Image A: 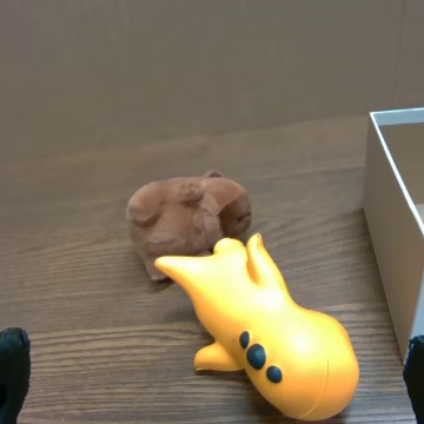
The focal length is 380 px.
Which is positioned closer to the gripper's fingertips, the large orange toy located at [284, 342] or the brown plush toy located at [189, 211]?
large orange toy
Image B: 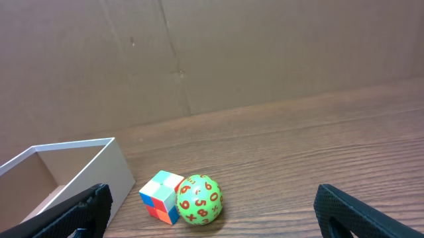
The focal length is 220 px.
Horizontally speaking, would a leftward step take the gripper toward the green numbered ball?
Yes
